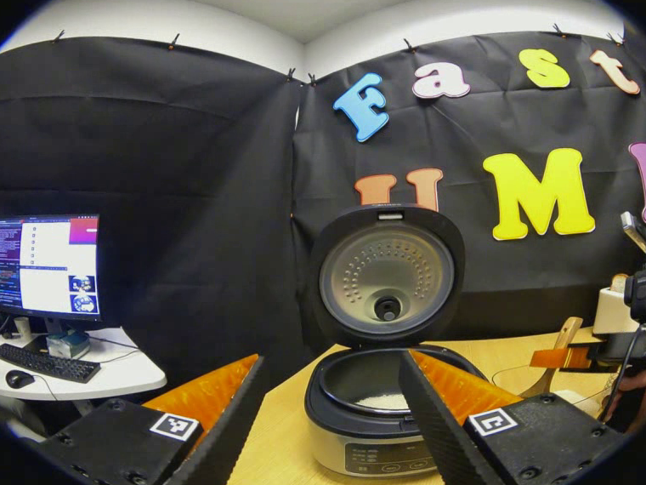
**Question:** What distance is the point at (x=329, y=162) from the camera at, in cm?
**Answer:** around 101.4 centimeters

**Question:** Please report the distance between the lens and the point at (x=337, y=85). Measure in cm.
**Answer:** around 101.6 centimeters

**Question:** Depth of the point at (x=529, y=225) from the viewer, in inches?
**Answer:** around 23.4 inches

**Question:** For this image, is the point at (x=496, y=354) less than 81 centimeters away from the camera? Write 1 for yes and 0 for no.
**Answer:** 1

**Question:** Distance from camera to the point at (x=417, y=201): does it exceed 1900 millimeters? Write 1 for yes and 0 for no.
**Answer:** 0

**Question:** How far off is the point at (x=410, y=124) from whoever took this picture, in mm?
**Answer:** around 840 millimeters

